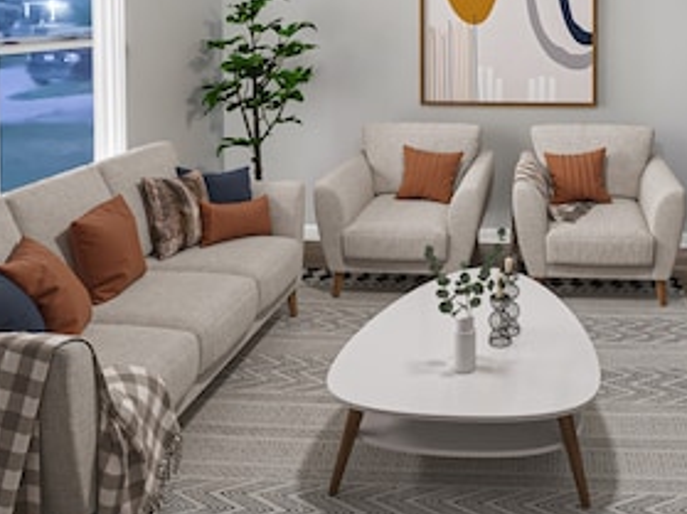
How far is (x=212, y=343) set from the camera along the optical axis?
4482 mm

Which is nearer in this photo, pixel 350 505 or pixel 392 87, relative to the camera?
pixel 350 505

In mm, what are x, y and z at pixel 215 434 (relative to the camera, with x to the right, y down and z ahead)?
(-452, 639, 4411)

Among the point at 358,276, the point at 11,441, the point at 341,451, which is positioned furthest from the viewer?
the point at 358,276

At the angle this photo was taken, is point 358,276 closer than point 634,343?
No

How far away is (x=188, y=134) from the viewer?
7.47 m

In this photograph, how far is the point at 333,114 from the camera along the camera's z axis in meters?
7.88

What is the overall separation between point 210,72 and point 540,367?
4.35 m

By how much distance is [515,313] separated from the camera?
4288 mm

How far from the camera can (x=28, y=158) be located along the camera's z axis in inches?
226

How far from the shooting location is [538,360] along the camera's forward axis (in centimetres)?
404

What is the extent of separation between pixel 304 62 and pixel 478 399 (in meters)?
4.57

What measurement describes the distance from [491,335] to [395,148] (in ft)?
10.4

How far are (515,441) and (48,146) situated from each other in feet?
10.3

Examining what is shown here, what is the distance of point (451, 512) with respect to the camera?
3.66 meters

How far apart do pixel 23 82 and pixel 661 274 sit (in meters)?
3.23

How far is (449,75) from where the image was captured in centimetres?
763

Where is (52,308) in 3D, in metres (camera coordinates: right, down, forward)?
(-0.93, 0.17, 4.05)

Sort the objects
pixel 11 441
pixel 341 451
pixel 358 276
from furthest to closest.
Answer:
pixel 358 276, pixel 341 451, pixel 11 441

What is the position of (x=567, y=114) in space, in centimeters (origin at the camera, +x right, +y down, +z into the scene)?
(144, -92, 754)

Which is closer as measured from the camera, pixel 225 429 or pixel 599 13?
pixel 225 429

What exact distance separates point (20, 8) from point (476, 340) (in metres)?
2.83

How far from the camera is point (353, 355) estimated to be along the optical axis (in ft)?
13.6
